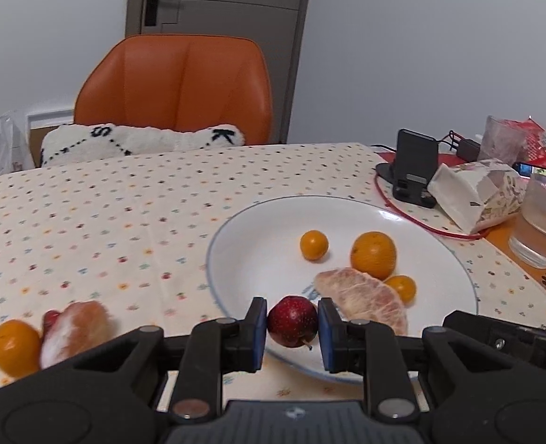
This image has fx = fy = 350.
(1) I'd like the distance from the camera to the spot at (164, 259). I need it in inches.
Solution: 11.7
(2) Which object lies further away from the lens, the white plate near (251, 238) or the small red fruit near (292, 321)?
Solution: white plate
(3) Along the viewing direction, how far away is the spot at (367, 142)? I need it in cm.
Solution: 134.9
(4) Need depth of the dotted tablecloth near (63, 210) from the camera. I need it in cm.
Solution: 34.1
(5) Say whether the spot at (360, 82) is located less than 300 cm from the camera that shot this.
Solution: Yes
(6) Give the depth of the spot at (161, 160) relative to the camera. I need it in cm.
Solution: 47.5
